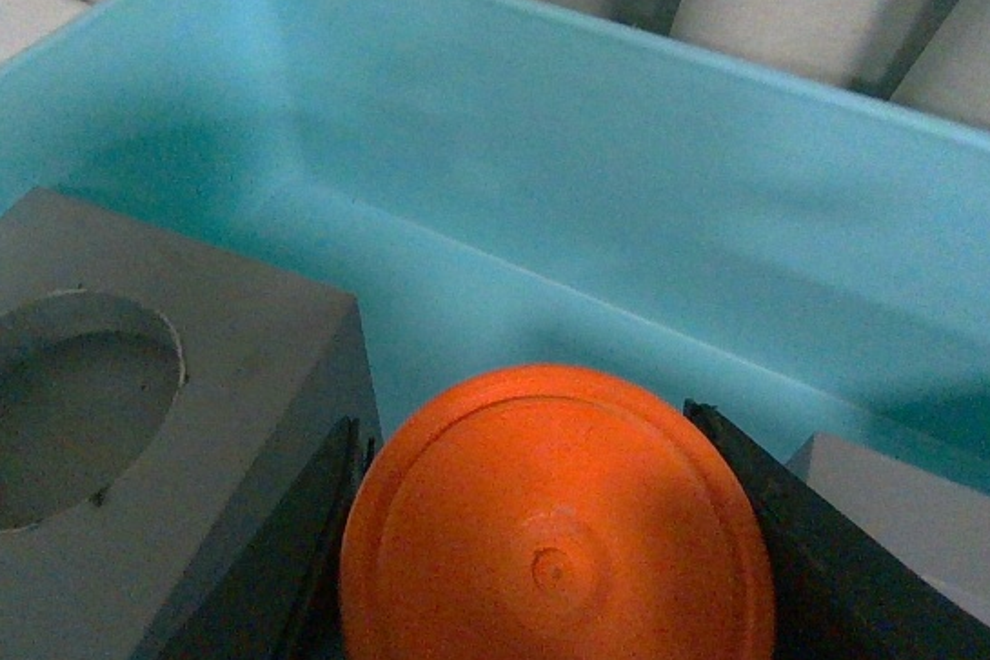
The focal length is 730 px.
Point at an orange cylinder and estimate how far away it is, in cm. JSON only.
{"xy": [560, 542], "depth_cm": 7.8}
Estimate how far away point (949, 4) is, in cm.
18.5
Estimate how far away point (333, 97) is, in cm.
26.5
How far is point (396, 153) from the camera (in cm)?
26.8
